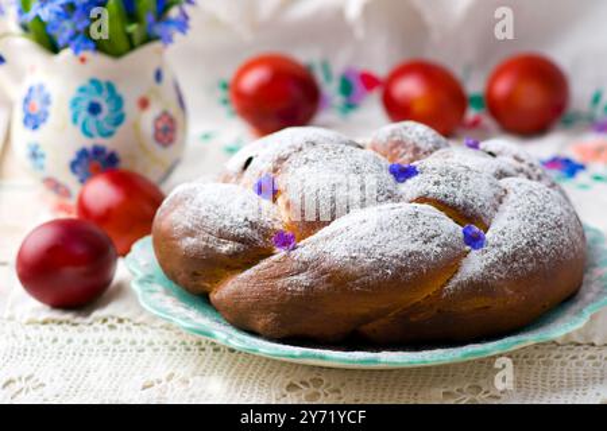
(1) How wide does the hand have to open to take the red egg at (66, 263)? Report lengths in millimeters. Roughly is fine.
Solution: Somewhere near 50 mm.
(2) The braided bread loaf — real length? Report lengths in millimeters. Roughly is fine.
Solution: It's 217 mm long.
